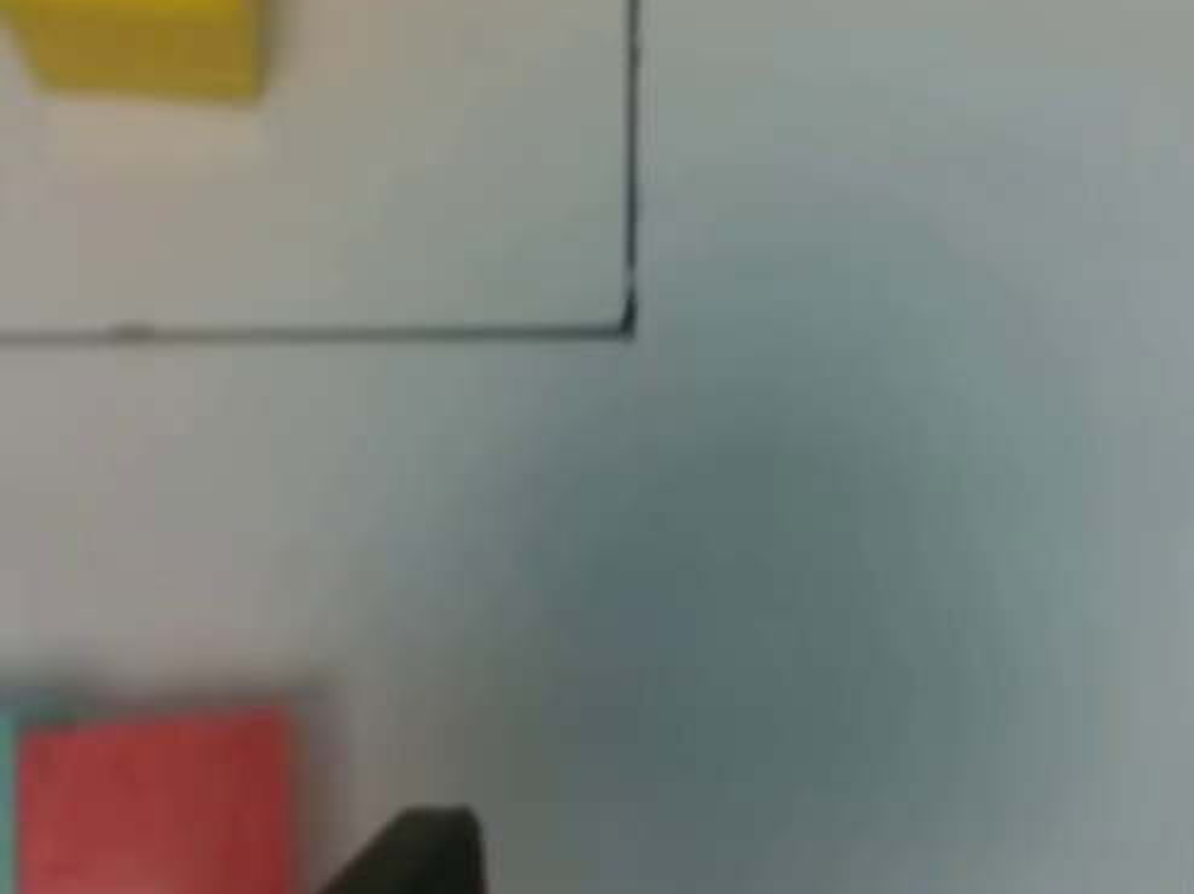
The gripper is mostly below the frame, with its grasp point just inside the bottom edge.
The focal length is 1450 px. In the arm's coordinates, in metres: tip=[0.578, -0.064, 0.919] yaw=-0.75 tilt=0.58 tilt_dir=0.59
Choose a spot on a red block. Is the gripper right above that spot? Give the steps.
Red block: at (153, 837)
Going straight down, the gripper lands at: (676, 807)
Error right in the picture ≈ -0.081 m
Error up in the picture ≈ -0.001 m
Picture right, in the arm's axes = (cos(yaw), sin(yaw)) = (cos(-0.75), sin(-0.75)) = (0.732, -0.682)
Picture up, in the arm's axes = (-sin(yaw), cos(yaw)) = (0.682, 0.732)
Move = error right × picture right + error up × picture up = -0.081 × (0.732, -0.682) + (-0.001) × (0.682, 0.732) = (-0.060, 0.055) m
Target = tip + move = (0.578, -0.064) + (-0.060, 0.055) = (0.518, -0.009) m
Distance to move = √((-0.060)² + 0.055²) = 0.081 m
Lined up (within 0.02 m)? 0.081 ≥ 0.02, so no
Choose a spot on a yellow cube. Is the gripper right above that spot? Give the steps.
Yellow cube: at (131, 3)
Going straight down, the gripper lands at: (676, 807)
Error right in the picture ≈ -0.089 m
Error up in the picture ≈ 0.126 m
Picture right, in the arm's axes = (cos(yaw), sin(yaw)) = (cos(-0.75), sin(-0.75)) = (0.732, -0.682)
Picture up, in the arm's axes = (-sin(yaw), cos(yaw)) = (0.682, 0.732)
Move = error right × picture right + error up × picture up = -0.089 × (0.732, -0.682) + 0.126 × (0.682, 0.732) = (0.021, 0.153) m
Target = tip + move = (0.578, -0.064) + (0.021, 0.153) = (0.599, 0.089) m
Distance to move = √(0.021² + 0.153²) = 0.154 m
Lined up (within 0.02 m)? 0.154 ≥ 0.02, so no
